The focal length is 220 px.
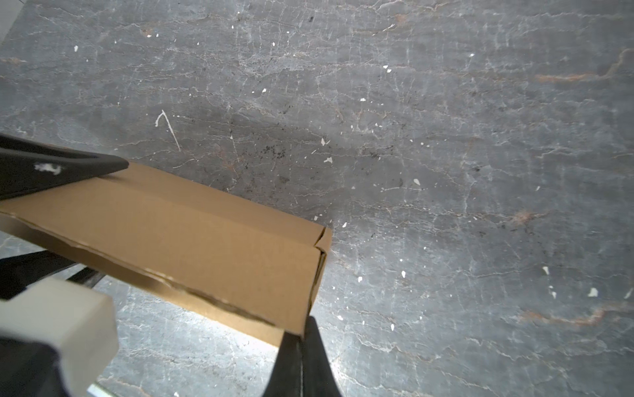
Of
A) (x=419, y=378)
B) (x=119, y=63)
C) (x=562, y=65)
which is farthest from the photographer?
(x=119, y=63)

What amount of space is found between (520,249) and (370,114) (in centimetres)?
22.7

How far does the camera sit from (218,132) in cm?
31.3

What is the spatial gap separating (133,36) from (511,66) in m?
0.549

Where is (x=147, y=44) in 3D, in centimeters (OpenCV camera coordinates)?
(-24.4, -22.9, 35.0)

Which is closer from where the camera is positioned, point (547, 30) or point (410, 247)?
point (410, 247)

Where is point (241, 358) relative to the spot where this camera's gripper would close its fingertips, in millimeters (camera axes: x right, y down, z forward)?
(-72, 127, 170)

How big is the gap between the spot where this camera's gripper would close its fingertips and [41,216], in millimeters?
124

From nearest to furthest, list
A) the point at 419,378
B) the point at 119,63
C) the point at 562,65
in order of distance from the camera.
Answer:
the point at 419,378 < the point at 562,65 < the point at 119,63

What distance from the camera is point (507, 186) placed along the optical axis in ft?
0.863

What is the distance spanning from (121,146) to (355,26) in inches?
14.79

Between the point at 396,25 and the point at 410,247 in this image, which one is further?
the point at 396,25

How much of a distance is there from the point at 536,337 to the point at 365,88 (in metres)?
0.329

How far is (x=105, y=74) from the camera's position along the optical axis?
1.150 ft

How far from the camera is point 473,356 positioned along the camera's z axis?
0.241m

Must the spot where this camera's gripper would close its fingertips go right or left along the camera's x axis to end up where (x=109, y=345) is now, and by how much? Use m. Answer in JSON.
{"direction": "left", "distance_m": 0.078}

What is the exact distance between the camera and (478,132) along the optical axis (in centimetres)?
27.6

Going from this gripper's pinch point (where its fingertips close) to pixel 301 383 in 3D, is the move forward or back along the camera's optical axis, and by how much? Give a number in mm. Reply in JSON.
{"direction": "back", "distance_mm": 25}

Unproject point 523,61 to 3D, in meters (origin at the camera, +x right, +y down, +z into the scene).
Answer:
(0.280, -0.164, 0.283)

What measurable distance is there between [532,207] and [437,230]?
0.358ft

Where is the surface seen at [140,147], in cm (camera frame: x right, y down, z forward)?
(-23.6, -7.1, 32.3)

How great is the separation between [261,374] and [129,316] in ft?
0.605

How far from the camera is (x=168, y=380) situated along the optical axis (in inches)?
10.63

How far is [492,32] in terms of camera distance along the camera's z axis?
0.293 metres

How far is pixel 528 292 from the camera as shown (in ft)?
0.803

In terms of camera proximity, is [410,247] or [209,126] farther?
[209,126]

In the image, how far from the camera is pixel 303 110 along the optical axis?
305mm
